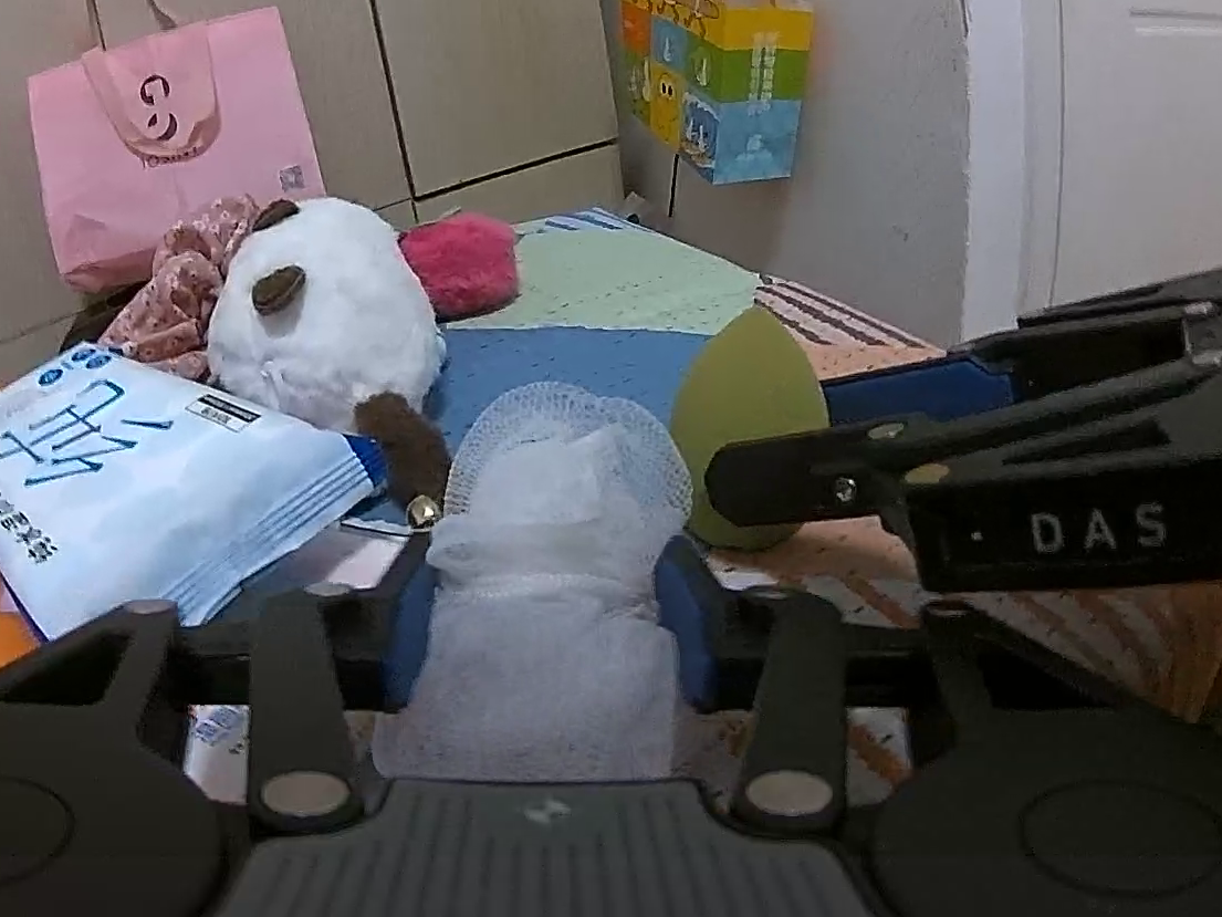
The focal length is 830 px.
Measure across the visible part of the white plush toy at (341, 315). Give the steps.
Actual span: about 7.1 cm
Opposite edges: (227, 275), (443, 352)
Apparent span = sqrt((443 - 227)^2 + (352 - 275)^2) = 229 px
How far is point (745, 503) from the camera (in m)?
0.170
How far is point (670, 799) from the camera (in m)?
0.060
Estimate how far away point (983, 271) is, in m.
0.725
